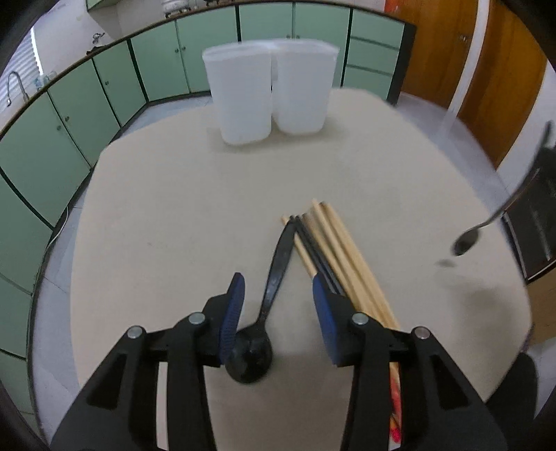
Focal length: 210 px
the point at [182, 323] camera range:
74 mm
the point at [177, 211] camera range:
202 mm
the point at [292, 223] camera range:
190 mm
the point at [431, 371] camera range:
46 mm
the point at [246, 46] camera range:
191 mm
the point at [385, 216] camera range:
196 mm
